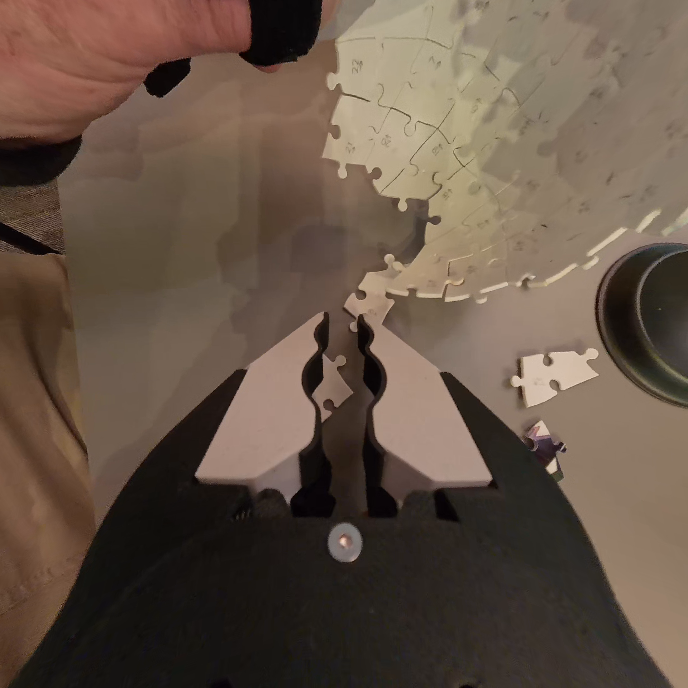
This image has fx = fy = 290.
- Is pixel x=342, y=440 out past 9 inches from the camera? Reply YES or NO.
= NO
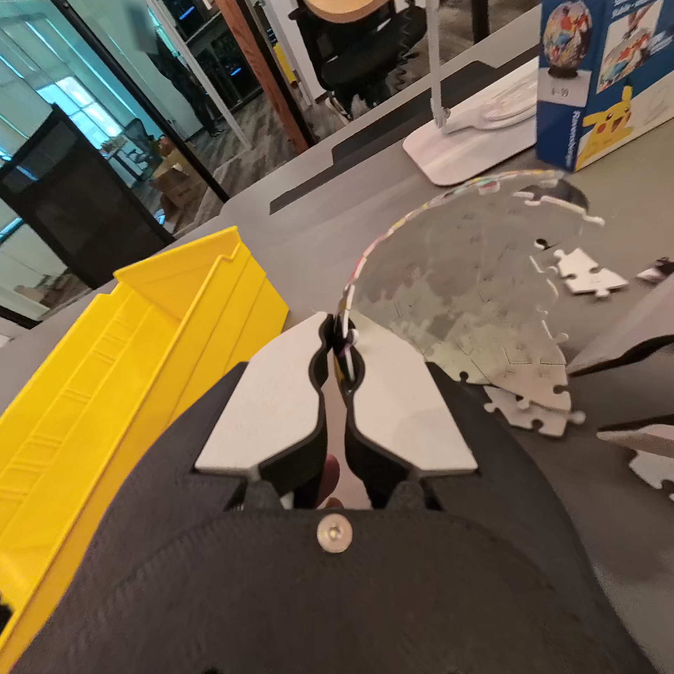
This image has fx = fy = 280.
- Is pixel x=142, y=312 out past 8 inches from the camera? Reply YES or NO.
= YES
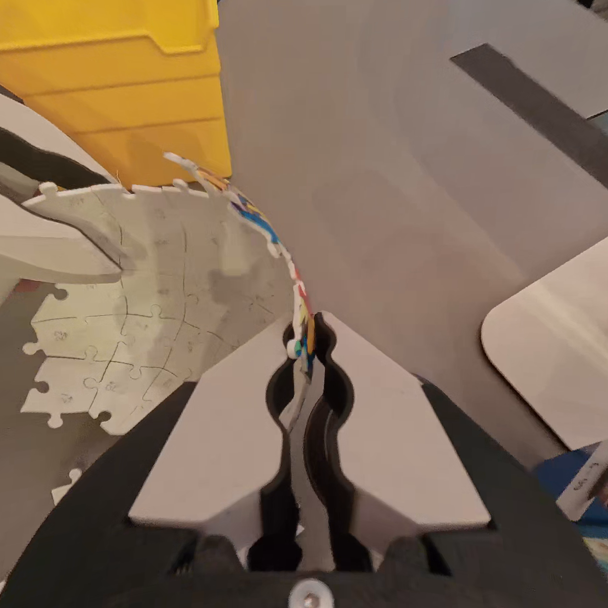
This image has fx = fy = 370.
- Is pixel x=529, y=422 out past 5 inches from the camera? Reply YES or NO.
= YES
